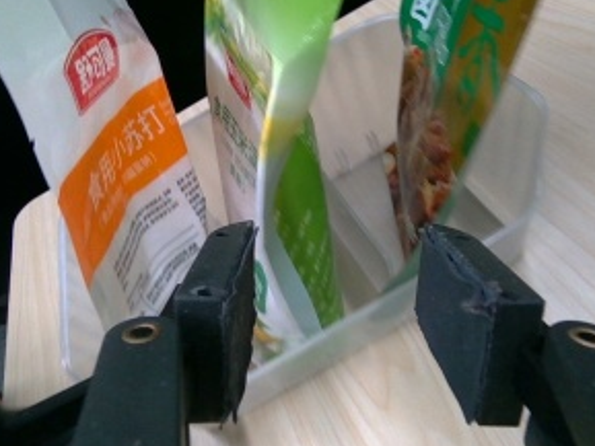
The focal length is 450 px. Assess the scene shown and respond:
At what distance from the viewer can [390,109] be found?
30.9 cm

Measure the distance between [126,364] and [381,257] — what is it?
22.8cm

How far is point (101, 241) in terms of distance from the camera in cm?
16.6

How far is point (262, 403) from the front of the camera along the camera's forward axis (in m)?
0.247

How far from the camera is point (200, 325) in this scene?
0.234 feet

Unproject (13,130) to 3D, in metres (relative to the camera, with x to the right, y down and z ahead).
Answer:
(-0.562, -0.183, 0.874)

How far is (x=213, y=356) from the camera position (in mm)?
73

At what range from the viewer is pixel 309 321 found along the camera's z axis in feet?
0.670

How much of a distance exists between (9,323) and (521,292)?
0.397 m

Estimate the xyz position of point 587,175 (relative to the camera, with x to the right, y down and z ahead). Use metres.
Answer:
(0.171, -0.028, 0.263)

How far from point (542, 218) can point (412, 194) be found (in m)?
0.095

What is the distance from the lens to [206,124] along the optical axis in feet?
0.885

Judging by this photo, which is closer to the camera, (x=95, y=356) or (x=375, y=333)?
(x=95, y=356)

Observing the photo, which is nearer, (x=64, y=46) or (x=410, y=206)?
(x=64, y=46)

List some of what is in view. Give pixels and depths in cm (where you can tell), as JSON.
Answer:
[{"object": "light green pouch", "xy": [287, 153]}, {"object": "dark green pouch", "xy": [445, 91], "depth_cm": 17.9}, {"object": "clear bin", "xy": [517, 153]}, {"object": "white-and-orange pouch", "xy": [120, 171], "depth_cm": 18.9}]

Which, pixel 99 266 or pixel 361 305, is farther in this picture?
pixel 361 305

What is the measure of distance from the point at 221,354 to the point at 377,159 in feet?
0.881

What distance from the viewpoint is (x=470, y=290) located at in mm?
80
